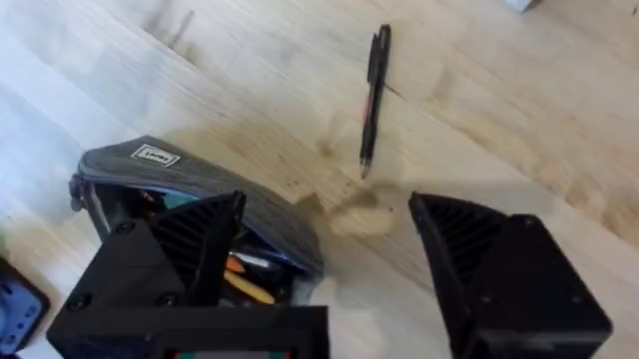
Question: Work out how far the surface at [233, 137] is from the camera's viewpoint.
Options: 11.9 cm | 63.5 cm | 36.4 cm | 20.8 cm
Answer: 36.4 cm

Question: What is the Euclidean distance between the surface at [367, 78] and the surface at [266, 149]?
Options: 11.9 cm | 5.6 cm
Answer: 11.9 cm

Question: what's the real distance the surface at [451, 27] to the surface at [615, 33]
Options: 14.1 cm | 28.5 cm
Answer: 14.1 cm

Question: How distant is the surface at [233, 137] from the surface at [519, 163]?
Options: 13.2 cm | 26.9 cm
Answer: 26.9 cm

Question: How far does the surface at [367, 78] lie from the point of view of this shot?
Options: 34.7 cm | 59.6 cm
Answer: 34.7 cm

Question: What's the range from the camera to the surface at [615, 33]?
Options: 15.4 cm | 22.3 cm | 10.6 cm | 32.3 cm
Answer: 32.3 cm

Question: Give me the range from the camera to the surface at [543, 202].
Options: 14.8 cm | 153.3 cm | 32.2 cm | 70.3 cm
Answer: 32.2 cm

